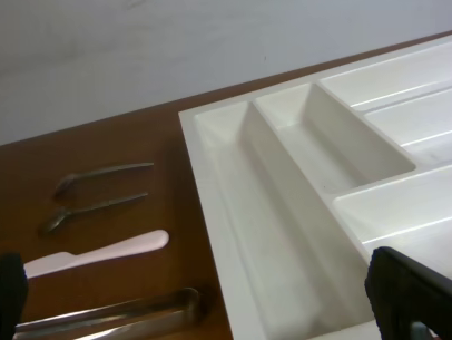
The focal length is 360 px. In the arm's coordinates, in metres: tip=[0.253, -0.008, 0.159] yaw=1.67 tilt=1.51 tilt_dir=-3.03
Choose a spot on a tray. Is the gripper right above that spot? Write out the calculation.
Tray: at (390, 151)
Going straight down, the gripper lands: below the picture
Gap right in the picture ≈ 0.139 m
Gap up in the picture ≈ 0.197 m
Picture right, in the arm's axes = (cos(yaw), sin(yaw)) = (cos(1.67), sin(1.67)) = (-0.099, 0.995)
Picture up, in the arm's axes = (-sin(yaw), cos(yaw)) = (-0.995, -0.099)
Move = gap right × picture right + gap up × picture up = 0.139 × (-0.099, 0.995) + 0.197 × (-0.995, -0.099) = (-0.210, 0.119) m
New position = tip + move = (0.253, -0.008) + (-0.210, 0.119) = (0.043, 0.111) m
Length of the move = √((-0.210)² + 0.119²) = 0.241 m
Lined up (within 0.02 m)? 0.241 ≥ 0.02, so no
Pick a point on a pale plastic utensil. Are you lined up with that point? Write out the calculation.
Pale plastic utensil: at (149, 241)
Going straight down, the gripper lands: below the picture
Gap right in the picture ≈ -0.086 m
Gap up in the picture ≈ 0.183 m
Picture right, in the arm's axes = (cos(yaw), sin(yaw)) = (cos(1.67), sin(1.67)) = (-0.099, 0.995)
Picture up, in the arm's axes = (-sin(yaw), cos(yaw)) = (-0.995, -0.099)
Move = gap right × picture right + gap up × picture up = -0.086 × (-0.099, 0.995) + 0.183 × (-0.995, -0.099) = (-0.174, -0.104) m
New position = tip + move = (0.253, -0.008) + (-0.174, -0.104) = (0.079, -0.112) m
Length of the move = √((-0.174)² + (-0.104)²) = 0.203 m
Lined up (within 0.02 m)? 0.203 ≥ 0.02, so no
